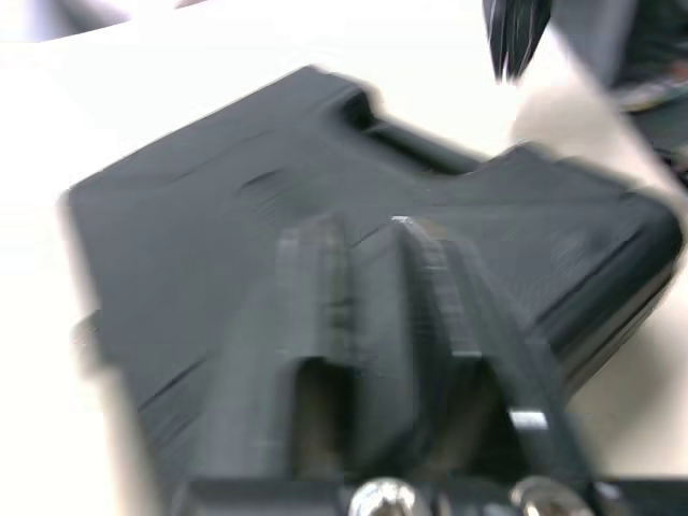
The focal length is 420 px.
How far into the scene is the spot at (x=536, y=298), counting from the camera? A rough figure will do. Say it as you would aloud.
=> eleven centimetres
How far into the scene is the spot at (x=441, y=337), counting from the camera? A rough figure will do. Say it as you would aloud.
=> six centimetres
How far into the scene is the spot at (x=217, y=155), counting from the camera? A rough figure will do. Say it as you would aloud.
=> twenty centimetres
